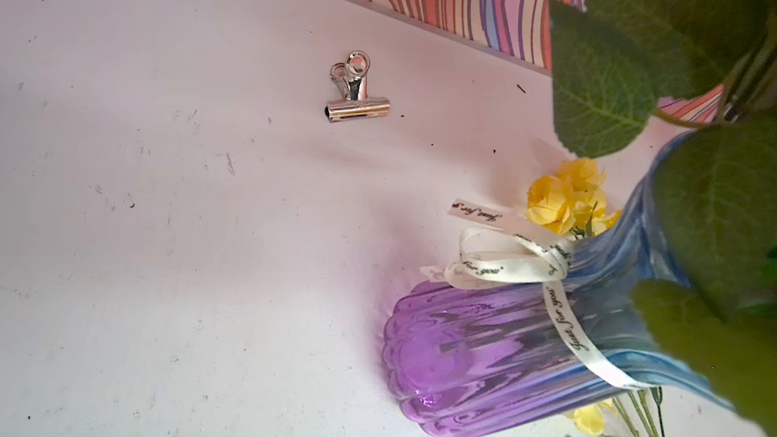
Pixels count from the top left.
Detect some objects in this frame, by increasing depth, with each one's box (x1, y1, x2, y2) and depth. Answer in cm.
1. white ribbon: [422, 199, 649, 390], 17.4 cm
2. yellow artificial flower: [564, 399, 616, 436], 34.3 cm
3. silver metal binder clip: [325, 50, 391, 122], 37.4 cm
4. yellow artificial flower: [527, 175, 576, 234], 37.8 cm

